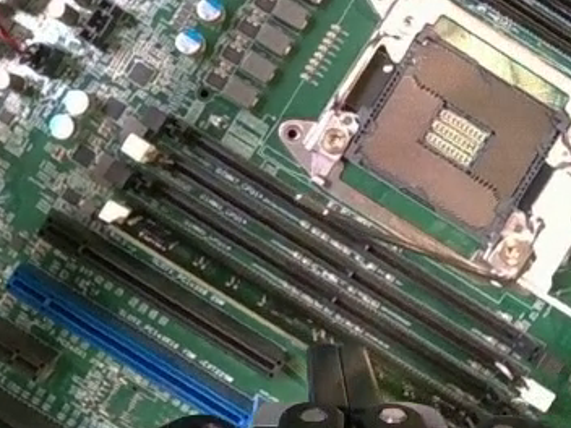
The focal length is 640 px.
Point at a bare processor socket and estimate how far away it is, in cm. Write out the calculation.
Location: (455, 125)
Endpoints: (384, 91), (531, 181)
Size in the image = √((531 − 384)² + (181 − 91)²) = 172 px
True size ≈ 5.8 cm
Depth = focal length × true size ÷ size in the image = 640 × 5.8 ÷ 172 = 21.6 cm
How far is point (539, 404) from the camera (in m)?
0.200
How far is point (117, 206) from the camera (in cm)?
19.4
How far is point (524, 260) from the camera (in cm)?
21.2
